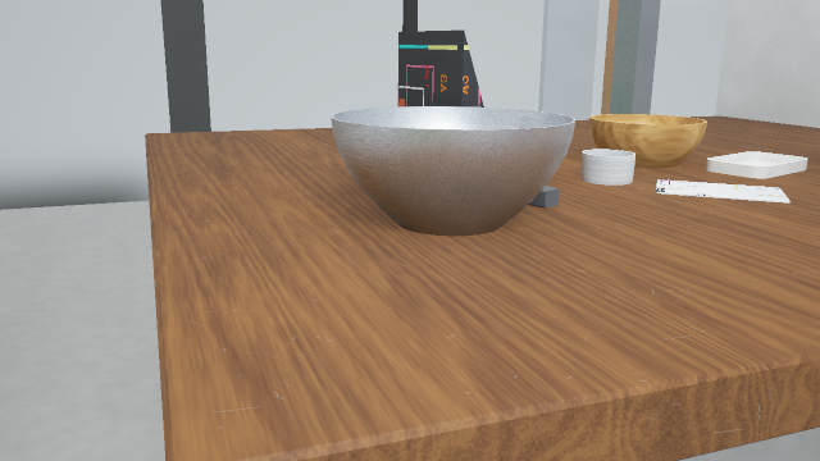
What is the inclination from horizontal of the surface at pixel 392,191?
56 deg
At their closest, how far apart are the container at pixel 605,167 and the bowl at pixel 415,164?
0.110 metres
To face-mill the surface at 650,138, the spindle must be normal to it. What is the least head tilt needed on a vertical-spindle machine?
74 deg
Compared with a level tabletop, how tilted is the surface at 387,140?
83 deg
